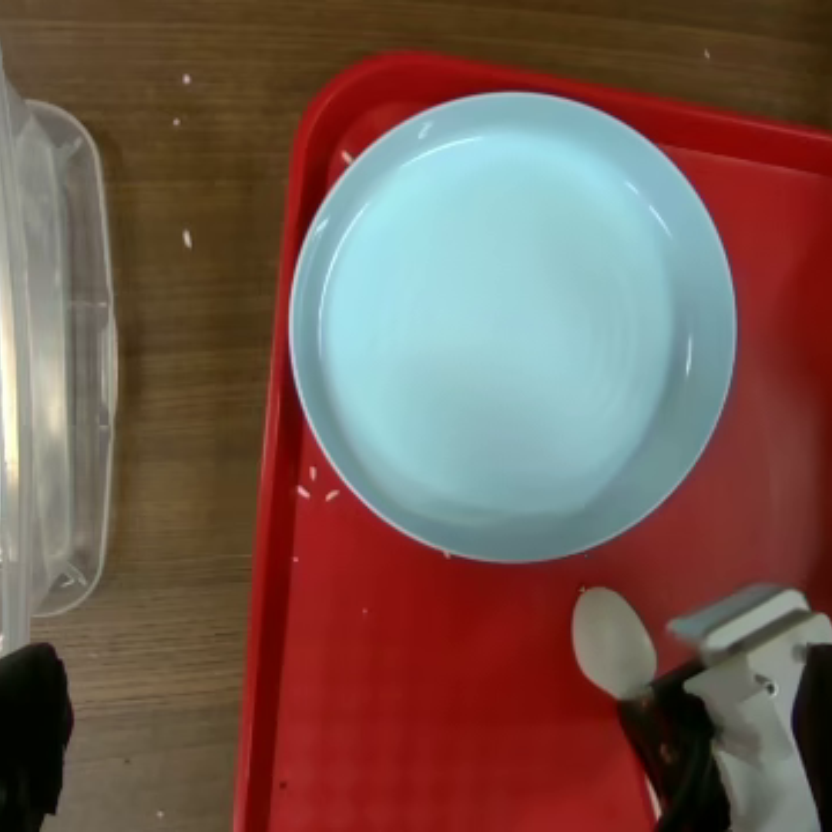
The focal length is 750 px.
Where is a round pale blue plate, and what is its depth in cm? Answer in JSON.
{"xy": [511, 324], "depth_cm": 31.6}
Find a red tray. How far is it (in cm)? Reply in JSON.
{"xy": [428, 724], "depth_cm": 32.3}
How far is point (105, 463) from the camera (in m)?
0.290
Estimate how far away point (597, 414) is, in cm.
32.6
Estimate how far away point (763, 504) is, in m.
0.351
